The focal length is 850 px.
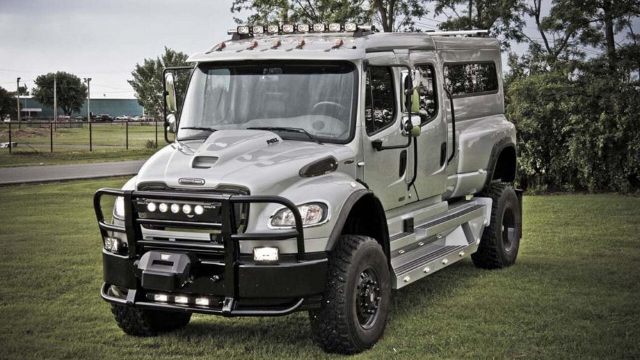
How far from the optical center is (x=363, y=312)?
23.6ft

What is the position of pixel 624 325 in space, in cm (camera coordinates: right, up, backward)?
(287, -137, -800)

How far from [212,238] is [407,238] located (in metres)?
2.56

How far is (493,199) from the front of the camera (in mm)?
11070

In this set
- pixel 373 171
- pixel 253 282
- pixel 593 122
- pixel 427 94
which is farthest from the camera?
pixel 593 122

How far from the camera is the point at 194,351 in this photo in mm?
7129

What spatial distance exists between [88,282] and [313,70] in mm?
4185

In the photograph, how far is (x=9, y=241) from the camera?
13.2 meters

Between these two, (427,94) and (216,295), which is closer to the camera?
(216,295)

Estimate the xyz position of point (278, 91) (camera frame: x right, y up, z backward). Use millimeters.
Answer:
(-375, 802, -7715)

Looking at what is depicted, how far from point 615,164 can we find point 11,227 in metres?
13.2

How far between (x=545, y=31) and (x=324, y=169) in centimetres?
3021

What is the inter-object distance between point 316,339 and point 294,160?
1486 millimetres

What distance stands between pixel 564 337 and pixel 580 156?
1305cm

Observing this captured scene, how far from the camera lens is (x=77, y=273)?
1048 centimetres

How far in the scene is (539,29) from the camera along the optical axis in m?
36.1

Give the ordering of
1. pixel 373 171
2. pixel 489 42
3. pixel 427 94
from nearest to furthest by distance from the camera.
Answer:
pixel 373 171 < pixel 427 94 < pixel 489 42

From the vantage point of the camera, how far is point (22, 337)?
297 inches

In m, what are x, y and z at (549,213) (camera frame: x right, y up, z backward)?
(4.50, -0.67, -16.67)

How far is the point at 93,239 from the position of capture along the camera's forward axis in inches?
530

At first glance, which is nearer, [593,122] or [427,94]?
[427,94]

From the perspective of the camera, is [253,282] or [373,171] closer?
[253,282]

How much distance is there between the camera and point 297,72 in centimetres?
774
